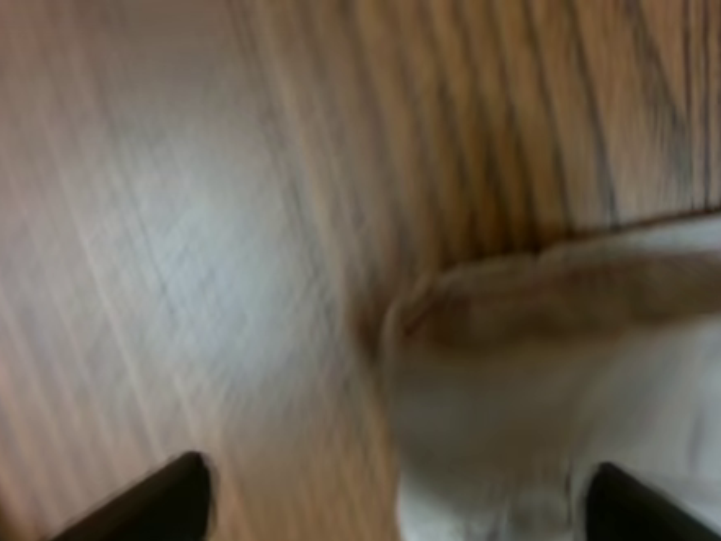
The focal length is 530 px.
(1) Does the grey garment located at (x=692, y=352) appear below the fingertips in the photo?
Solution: No.
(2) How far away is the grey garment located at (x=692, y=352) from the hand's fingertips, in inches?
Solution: Around 2.9 in.
